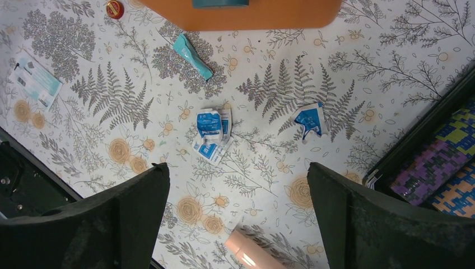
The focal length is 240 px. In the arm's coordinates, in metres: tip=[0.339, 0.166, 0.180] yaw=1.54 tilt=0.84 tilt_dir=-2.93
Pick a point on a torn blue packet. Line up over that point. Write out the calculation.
Torn blue packet: pixel (307, 116)
Where the gripper would land: (275, 142)
Error right in the image ≈ 0.041 m
Error up in the image ≈ 0.034 m
Image right, in the arm's axes = (cos(yaw), sin(yaw)) = (cos(1.54), sin(1.54)) = (0.031, 1.000)
Image up, in the arm's axes = (-sin(yaw), cos(yaw)) = (-1.000, 0.031)
Move = error right × image right + error up × image up = 0.041 × (0.031, 1.000) + 0.034 × (-1.000, 0.031) = (-0.033, 0.042) m
Target = tip + move = (0.339, 0.166) + (-0.033, 0.042) = (0.306, 0.208) m
Length of the move = √((-0.033)² + 0.042²) = 0.053 m
Lined up already (within 0.02 m)? 0.053 ≥ 0.02, so no
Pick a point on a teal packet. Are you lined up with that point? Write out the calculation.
Teal packet: pixel (184, 47)
Where the gripper would land: (275, 142)
Error right in the image ≈ -0.124 m
Error up in the image ≈ 0.130 m
Image right, in the arm's axes = (cos(yaw), sin(yaw)) = (cos(1.54), sin(1.54)) = (0.031, 1.000)
Image up, in the arm's axes = (-sin(yaw), cos(yaw)) = (-1.000, 0.031)
Move = error right × image right + error up × image up = -0.124 × (0.031, 1.000) + 0.130 × (-1.000, 0.031) = (-0.134, -0.120) m
Target = tip + move = (0.339, 0.166) + (-0.134, -0.120) = (0.205, 0.046) m
Length of the move = √((-0.134)² + (-0.120)²) = 0.180 m
Lined up (within 0.02 m)? 0.180 ≥ 0.02, so no
